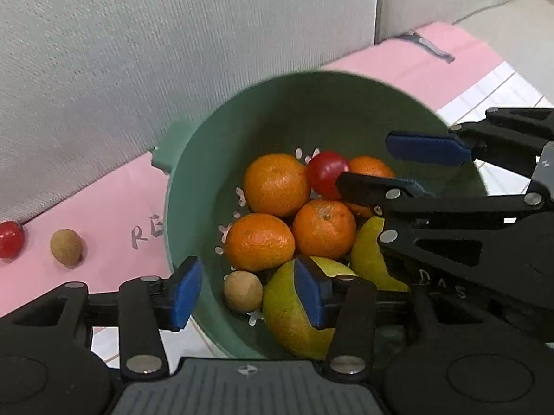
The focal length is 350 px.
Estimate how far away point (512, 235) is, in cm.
8.8
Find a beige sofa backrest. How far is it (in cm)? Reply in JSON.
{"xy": [106, 11], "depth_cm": 21.4}
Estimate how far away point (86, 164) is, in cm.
26.8
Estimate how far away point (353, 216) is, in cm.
21.9
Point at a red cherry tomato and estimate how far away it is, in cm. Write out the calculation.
Location: (327, 173)
Edge pixels: (320, 195), (333, 151)
Size in the image = √((333 - 320)² + (195 - 151)²) = 46 px
Physical size ≈ 3.0 cm
Distance from the camera = focal length · physical size / size in the image = 350 · 3.0 / 46 = 22.8 cm
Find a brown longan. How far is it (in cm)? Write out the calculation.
Location: (242, 291)
Edge pixels: (223, 292), (262, 292)
Size in the image = 262 - 223 = 39 px
Physical size ≈ 2.3 cm
Distance from the camera = focal length · physical size / size in the image = 350 · 2.3 / 39 = 20.6 cm
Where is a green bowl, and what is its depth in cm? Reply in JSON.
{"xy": [199, 169], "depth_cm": 20.5}
